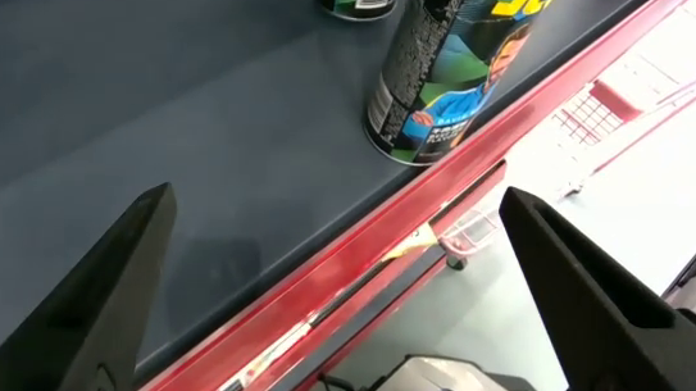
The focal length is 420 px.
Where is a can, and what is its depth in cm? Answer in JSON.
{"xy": [462, 32], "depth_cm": 19.1}
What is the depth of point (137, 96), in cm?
28.1
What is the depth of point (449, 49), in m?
0.20
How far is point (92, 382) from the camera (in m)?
0.08
